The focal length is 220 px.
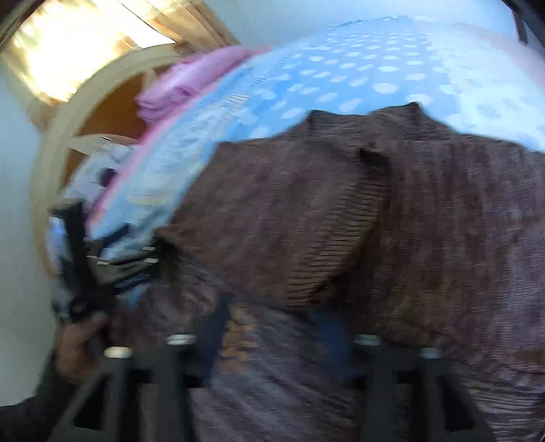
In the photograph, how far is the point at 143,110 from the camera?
0.932 meters

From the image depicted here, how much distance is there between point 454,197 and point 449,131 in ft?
0.238

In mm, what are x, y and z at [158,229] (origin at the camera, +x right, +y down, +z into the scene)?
(-135, 8, 238)

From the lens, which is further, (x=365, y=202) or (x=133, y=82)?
(x=133, y=82)

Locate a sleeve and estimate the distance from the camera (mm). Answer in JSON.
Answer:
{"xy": [306, 226], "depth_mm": 159}

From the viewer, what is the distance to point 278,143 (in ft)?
0.819

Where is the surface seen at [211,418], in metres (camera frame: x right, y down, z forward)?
(-0.043, 0.135, 0.103)

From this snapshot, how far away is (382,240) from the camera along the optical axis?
12.3cm

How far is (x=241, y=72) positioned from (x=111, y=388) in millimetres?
938

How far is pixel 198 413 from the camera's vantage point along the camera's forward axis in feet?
0.353

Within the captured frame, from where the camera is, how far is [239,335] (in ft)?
0.443

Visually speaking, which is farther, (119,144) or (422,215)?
(119,144)

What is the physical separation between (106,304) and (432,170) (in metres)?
0.309

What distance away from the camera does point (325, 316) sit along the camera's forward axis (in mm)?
117

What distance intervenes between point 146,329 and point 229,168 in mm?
215

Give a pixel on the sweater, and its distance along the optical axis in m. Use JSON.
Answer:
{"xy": [433, 226], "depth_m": 0.109}

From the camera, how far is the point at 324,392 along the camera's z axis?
0.297 ft

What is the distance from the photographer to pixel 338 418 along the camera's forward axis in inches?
3.05

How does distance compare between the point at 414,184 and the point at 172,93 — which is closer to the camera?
the point at 414,184
